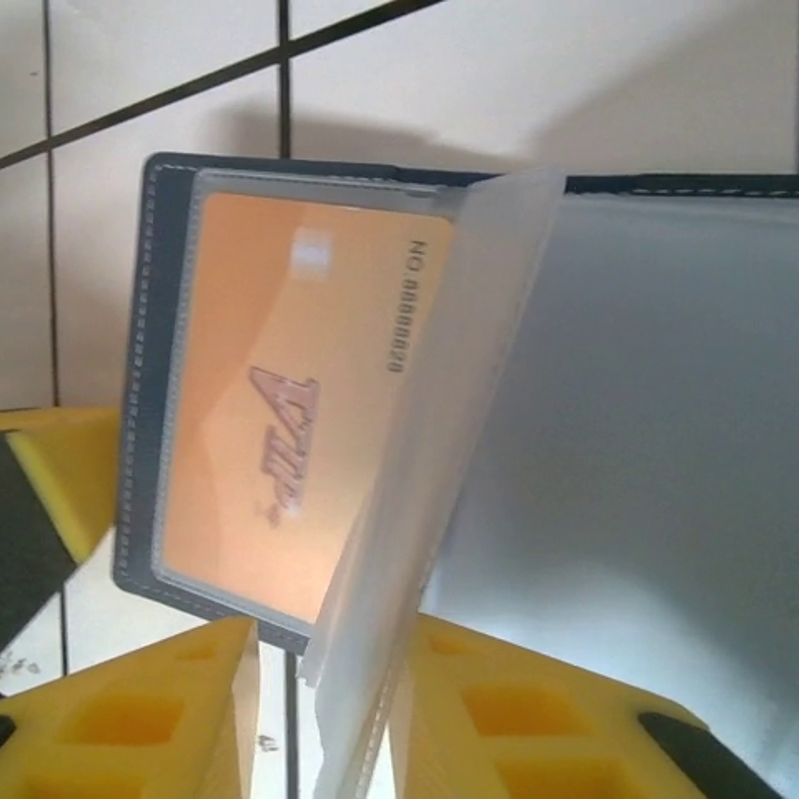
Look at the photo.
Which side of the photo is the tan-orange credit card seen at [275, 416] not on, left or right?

right

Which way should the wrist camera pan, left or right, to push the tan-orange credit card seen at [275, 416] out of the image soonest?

right

